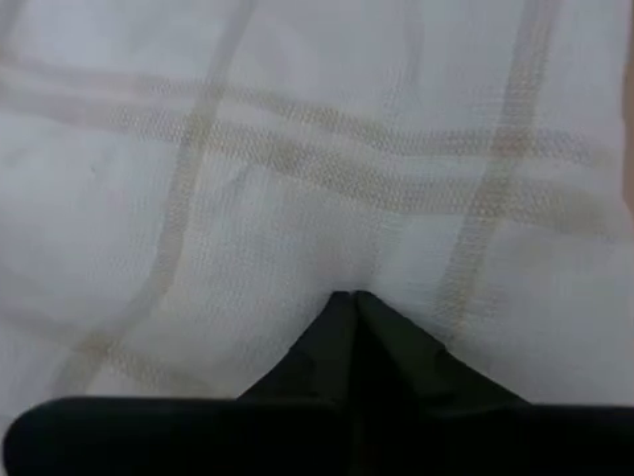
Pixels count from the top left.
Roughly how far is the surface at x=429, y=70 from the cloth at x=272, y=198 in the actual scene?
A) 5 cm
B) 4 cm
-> A) 5 cm
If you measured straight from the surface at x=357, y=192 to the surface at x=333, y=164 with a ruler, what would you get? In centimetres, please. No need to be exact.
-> 1 cm
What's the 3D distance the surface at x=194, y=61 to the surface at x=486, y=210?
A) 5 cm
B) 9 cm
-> B) 9 cm
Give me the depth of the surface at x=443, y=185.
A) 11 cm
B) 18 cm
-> A) 11 cm
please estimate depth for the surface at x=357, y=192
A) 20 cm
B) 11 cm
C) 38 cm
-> B) 11 cm
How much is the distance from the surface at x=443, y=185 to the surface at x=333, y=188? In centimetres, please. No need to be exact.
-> 3 cm
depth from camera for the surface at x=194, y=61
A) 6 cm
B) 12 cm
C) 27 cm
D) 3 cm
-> B) 12 cm
